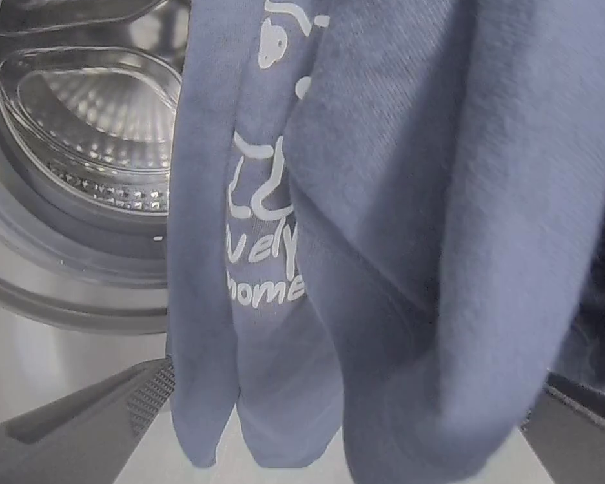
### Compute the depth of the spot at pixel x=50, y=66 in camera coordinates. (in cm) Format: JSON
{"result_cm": 35.8}

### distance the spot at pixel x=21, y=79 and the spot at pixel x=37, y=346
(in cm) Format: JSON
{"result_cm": 34.7}

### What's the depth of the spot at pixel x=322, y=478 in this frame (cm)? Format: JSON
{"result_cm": 47.0}

